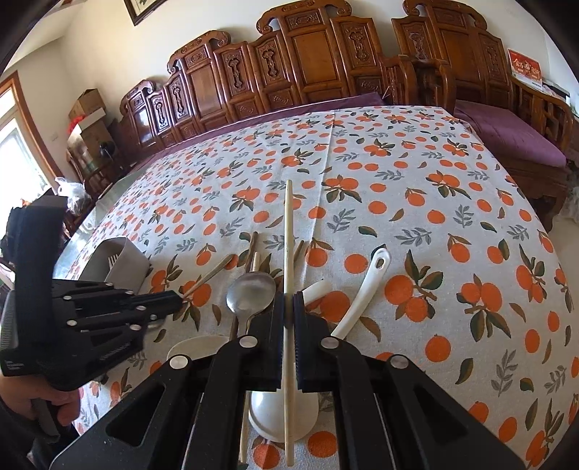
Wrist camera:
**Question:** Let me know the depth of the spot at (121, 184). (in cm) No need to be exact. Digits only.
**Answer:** 75

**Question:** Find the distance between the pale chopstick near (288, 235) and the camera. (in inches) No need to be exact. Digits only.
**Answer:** 6

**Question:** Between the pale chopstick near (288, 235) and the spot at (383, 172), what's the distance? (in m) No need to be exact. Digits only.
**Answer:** 0.19

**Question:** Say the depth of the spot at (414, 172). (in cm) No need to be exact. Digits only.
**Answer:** 25

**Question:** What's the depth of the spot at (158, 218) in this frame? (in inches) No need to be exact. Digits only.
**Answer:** 15

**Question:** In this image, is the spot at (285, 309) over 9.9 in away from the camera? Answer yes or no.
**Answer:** No

